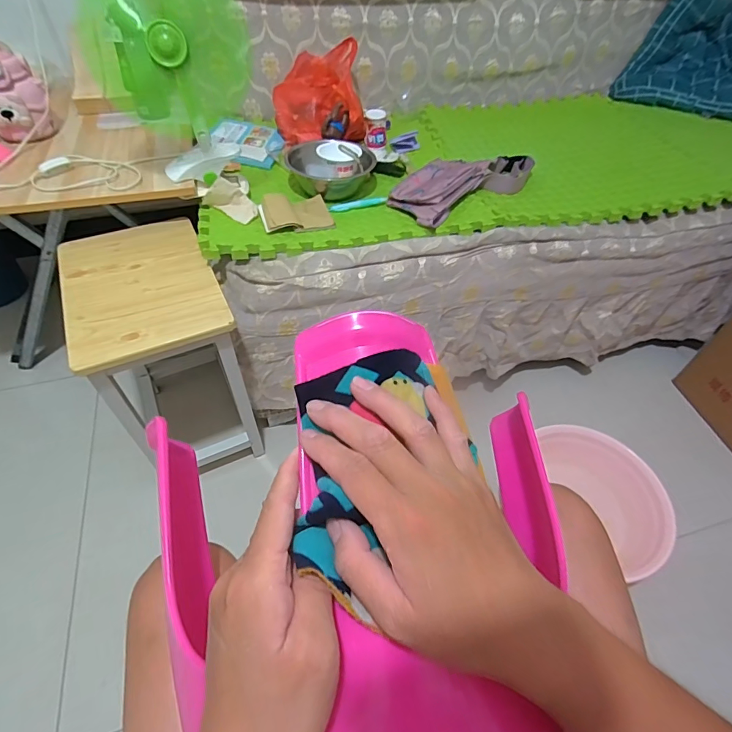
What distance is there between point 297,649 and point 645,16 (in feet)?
6.364

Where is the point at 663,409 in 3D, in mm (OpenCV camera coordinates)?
(821, 119, 1193)

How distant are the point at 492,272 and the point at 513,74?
850 mm

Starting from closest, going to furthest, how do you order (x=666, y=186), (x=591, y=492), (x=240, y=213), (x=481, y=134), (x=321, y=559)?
1. (x=321, y=559)
2. (x=240, y=213)
3. (x=591, y=492)
4. (x=666, y=186)
5. (x=481, y=134)

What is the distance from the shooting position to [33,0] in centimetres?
108.2

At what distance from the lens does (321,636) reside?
0.186 m

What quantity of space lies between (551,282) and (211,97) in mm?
951

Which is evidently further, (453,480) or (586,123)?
(586,123)

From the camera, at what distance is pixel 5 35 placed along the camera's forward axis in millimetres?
1113

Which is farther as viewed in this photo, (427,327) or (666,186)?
(666,186)

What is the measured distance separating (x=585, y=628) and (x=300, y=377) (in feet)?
0.644

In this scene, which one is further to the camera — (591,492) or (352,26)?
(352,26)

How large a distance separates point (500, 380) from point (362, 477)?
3.354ft

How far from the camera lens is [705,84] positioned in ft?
4.664

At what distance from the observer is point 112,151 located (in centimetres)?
91.0

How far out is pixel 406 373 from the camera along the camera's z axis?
0.265 m

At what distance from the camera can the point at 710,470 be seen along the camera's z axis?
1.108 m

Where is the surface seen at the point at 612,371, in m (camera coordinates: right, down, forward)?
(0.707, 0.017, 1.239)

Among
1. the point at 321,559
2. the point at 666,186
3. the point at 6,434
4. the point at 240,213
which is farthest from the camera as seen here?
the point at 6,434

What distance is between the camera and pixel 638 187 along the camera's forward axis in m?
1.023

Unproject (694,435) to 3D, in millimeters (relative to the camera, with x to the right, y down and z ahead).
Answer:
(871, 184, 1146)

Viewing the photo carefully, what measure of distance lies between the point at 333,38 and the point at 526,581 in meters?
1.310

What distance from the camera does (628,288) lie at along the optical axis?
1042mm
